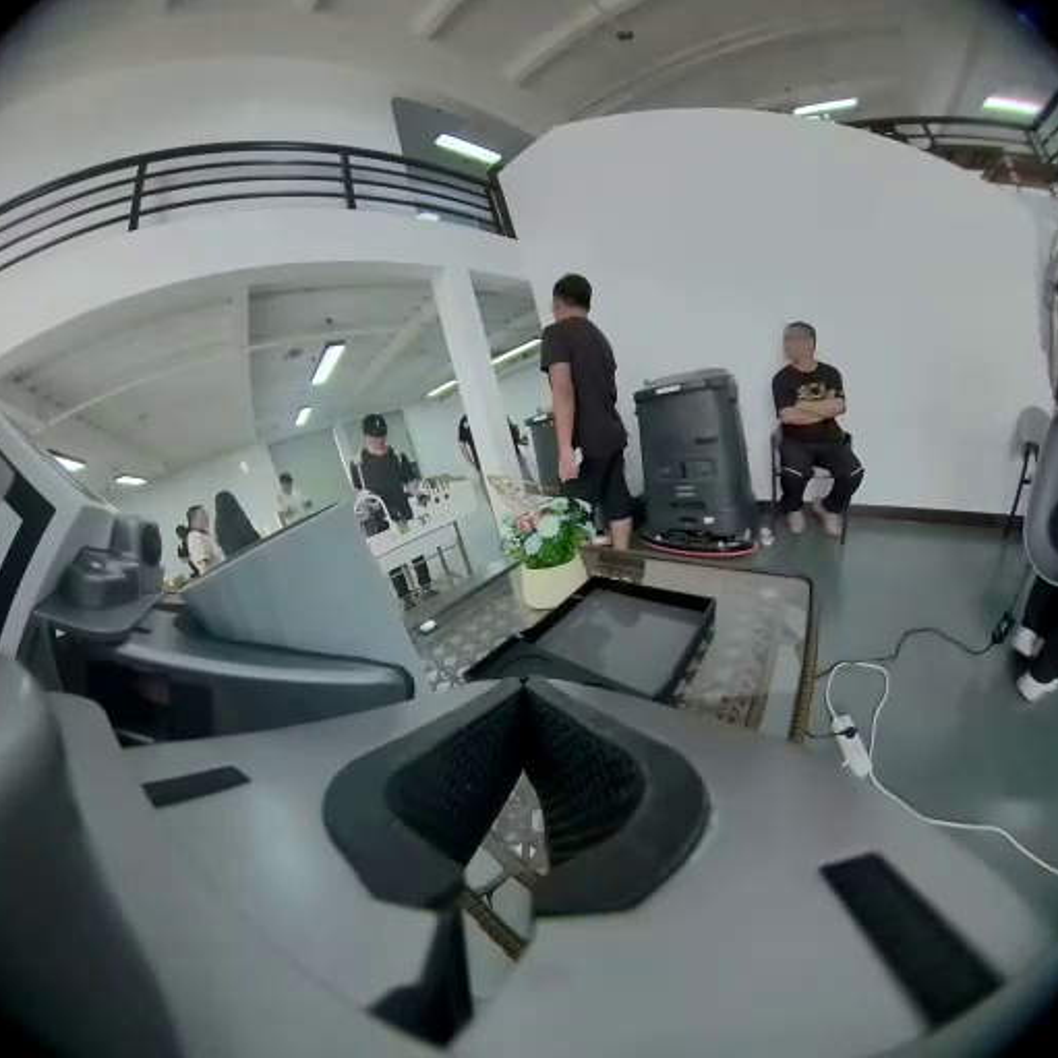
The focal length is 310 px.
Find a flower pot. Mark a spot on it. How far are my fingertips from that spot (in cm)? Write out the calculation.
Where the fingertips would meet: at (502, 674), depth ~ 10.7 cm
Flower pot: at (545, 589), depth ~ 54.9 cm
Ahead = object depth - fingertip depth = 54.9 - 10.7 = 44.2 cm
Right of the fingertips ~ 4.8 cm
Down from the fingertips ~ 5.8 cm
Total distance = sqrt(ahead**2 + right**2 + down**2) = sqrt(44.2**2 + 4.8**2 + 5.8**2) = 44.8 cm
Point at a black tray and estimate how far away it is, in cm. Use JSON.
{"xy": [582, 632], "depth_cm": 46.0}
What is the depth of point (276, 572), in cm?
8.5
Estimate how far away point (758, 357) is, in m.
1.623
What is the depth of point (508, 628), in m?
0.543
